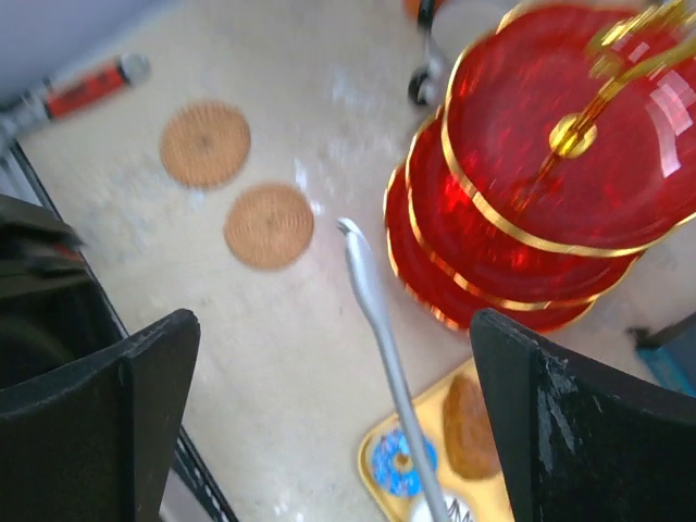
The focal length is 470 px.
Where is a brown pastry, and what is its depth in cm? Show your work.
Location: (467, 423)
Opposite edges: (454, 379), (478, 479)
Apparent size = √((478 - 454)² + (479 - 379)²) = 103 px
Real size ≈ 9.6 cm
Distance = focal length × real size / apparent size = 470 × 9.6 / 103 = 43.8 cm
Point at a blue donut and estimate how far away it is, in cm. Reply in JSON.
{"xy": [396, 475], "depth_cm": 44.3}
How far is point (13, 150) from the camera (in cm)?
57.0
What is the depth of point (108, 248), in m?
0.54
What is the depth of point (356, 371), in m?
0.49
